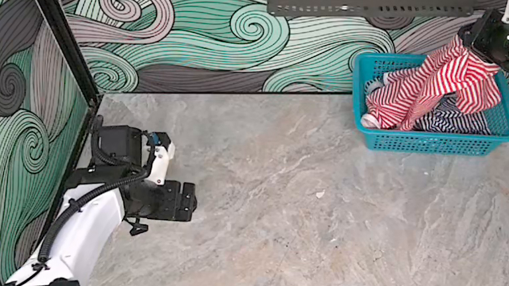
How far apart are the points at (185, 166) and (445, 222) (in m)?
0.59
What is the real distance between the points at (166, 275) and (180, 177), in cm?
23.0
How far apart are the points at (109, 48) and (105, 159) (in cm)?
56.6
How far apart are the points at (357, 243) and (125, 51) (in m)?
0.72
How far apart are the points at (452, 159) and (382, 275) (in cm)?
33.9
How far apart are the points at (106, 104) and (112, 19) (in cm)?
22.7
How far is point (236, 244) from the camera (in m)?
0.97
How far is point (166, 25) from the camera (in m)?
1.12
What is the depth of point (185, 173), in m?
1.09
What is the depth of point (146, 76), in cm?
123.1
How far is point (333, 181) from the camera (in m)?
1.07
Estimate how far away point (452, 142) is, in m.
1.07
